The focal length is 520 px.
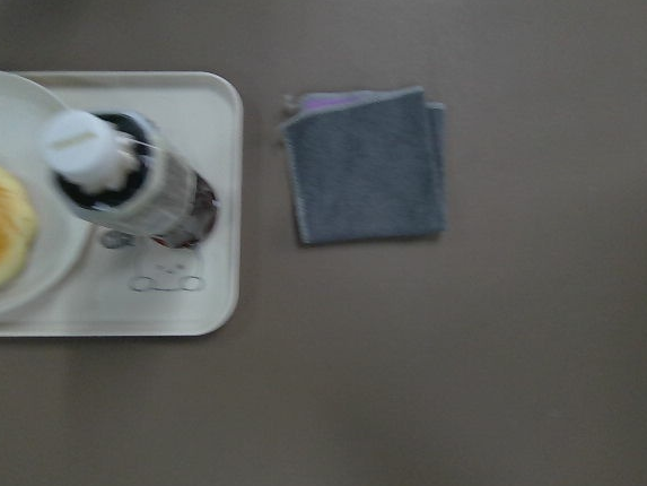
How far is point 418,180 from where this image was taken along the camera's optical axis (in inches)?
17.56

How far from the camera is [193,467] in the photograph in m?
0.430

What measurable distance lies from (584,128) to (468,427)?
27.8 centimetres

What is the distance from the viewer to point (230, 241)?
44.6cm

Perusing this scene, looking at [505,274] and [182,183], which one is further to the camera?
[505,274]

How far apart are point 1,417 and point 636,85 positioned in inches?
24.29

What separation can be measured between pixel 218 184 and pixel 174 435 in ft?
0.702

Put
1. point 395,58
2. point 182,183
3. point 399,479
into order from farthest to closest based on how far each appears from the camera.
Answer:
point 395,58 → point 399,479 → point 182,183

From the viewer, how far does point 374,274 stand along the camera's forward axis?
44.7 centimetres

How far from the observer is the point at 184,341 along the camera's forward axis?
1.440ft

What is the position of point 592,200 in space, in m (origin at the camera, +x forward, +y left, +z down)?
(0.455, -0.233, -0.037)

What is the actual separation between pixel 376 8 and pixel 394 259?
224 mm

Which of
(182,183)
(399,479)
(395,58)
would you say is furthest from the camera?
(395,58)

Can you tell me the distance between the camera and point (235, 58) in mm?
462

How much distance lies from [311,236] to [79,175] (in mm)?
209

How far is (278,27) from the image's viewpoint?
0.465 metres

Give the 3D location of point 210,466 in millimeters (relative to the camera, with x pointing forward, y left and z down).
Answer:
(431, 94, 185)

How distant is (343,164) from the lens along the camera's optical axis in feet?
1.468

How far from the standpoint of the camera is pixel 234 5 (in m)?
0.466

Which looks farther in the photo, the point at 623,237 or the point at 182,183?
the point at 623,237

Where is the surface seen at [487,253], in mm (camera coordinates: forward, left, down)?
(450, -140, 9)

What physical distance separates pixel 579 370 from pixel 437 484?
0.154 meters
